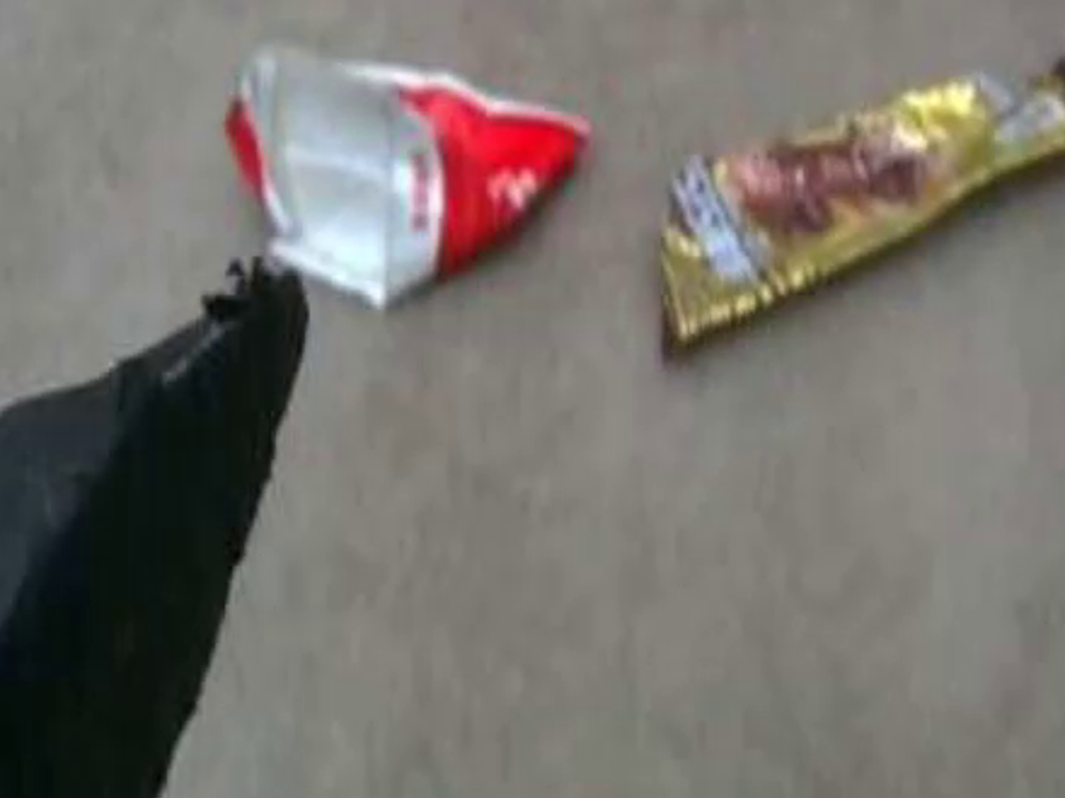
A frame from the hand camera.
What's the physical length of the red-and-white packet seen at (388,172)?
Somewhere around 14.1 centimeters.

Estimate the distance from the camera to the gold-brown snack wrapper seen at (775,221).
Its depth is about 49.6 centimeters.

